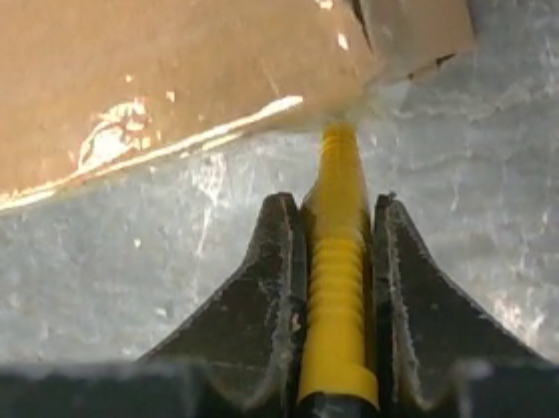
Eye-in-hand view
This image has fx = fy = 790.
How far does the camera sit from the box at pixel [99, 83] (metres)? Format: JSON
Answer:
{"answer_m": 0.116}
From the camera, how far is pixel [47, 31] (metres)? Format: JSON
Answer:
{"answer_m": 0.117}
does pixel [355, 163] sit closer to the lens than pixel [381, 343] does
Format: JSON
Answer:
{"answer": false}
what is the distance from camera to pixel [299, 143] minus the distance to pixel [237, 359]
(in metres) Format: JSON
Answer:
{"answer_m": 0.167}
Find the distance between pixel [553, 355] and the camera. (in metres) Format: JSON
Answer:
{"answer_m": 0.245}
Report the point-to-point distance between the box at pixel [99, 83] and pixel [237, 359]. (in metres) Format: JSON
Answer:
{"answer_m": 0.053}
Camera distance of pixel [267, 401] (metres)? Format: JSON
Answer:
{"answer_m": 0.066}
